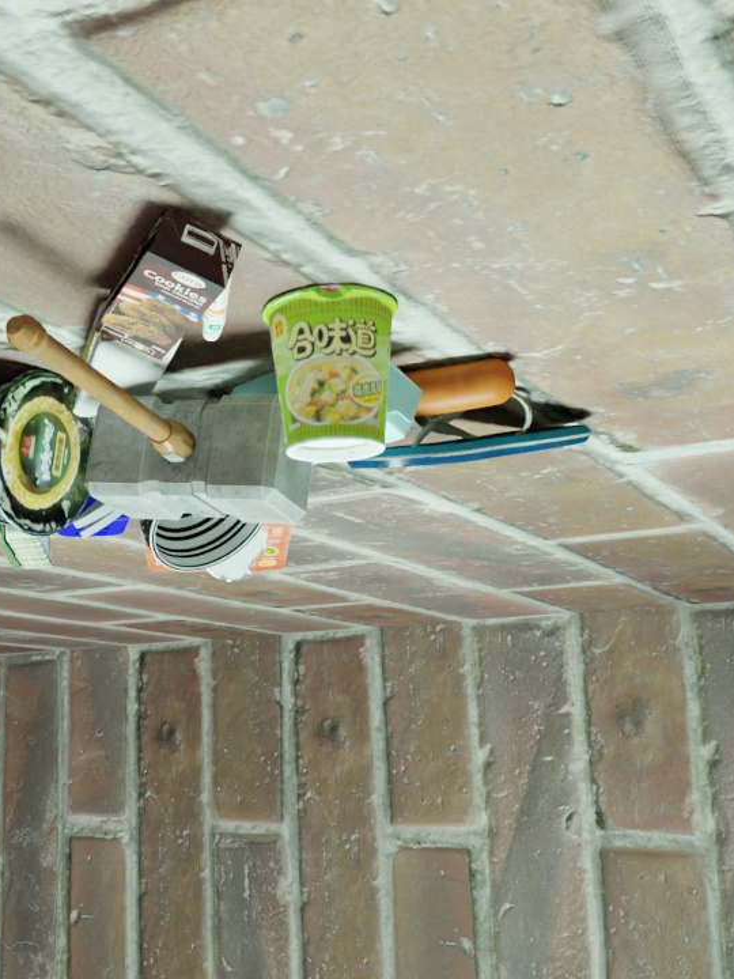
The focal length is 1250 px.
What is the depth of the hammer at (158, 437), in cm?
88.9
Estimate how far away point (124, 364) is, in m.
0.957
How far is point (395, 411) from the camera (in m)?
1.004
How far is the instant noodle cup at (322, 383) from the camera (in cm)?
89.5
